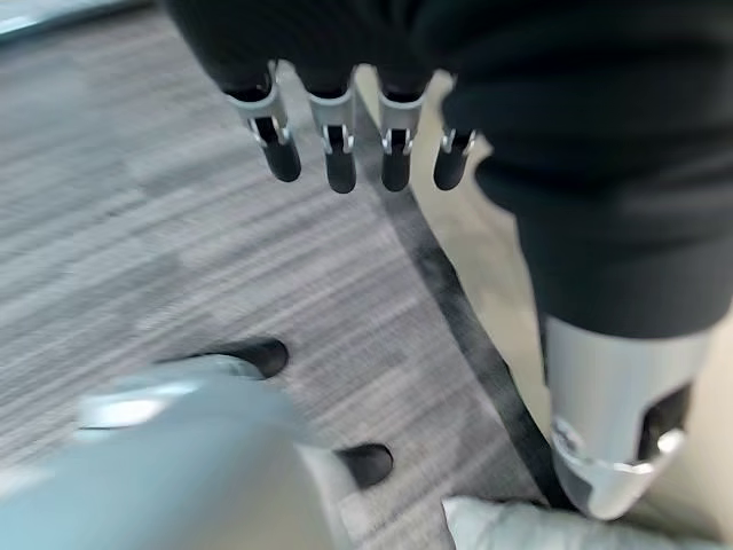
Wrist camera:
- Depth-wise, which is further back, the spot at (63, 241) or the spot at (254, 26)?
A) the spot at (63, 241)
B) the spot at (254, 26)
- A
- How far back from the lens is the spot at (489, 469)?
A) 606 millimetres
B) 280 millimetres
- A
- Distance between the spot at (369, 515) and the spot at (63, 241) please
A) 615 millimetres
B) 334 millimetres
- A
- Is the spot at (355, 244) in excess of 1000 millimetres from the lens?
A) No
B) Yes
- A
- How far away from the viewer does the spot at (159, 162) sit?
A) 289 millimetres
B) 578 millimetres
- B
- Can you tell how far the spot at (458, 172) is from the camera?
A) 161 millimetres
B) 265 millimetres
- A
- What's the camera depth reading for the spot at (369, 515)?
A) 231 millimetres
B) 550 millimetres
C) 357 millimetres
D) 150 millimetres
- B
